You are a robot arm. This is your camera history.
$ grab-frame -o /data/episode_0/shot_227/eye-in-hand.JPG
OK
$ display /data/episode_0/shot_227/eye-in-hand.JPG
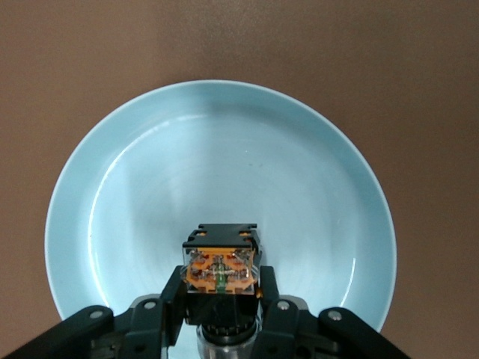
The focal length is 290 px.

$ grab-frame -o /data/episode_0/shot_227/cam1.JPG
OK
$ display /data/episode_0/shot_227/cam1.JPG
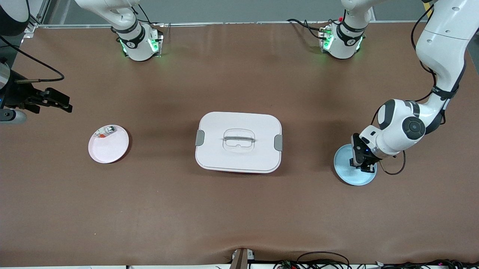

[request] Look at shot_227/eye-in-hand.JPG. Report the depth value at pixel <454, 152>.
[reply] approx. 15.5 centimetres
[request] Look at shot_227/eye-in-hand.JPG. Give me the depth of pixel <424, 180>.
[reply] approx. 15.7 centimetres
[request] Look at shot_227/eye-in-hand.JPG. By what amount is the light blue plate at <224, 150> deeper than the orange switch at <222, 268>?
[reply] approx. 3.2 centimetres
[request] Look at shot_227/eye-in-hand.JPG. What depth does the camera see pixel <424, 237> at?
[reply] approx. 16.0 centimetres
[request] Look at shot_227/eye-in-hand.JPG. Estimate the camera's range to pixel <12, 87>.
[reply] approx. 17.2 centimetres
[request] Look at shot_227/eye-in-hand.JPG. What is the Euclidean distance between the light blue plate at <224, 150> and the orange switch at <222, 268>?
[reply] approx. 6.4 centimetres
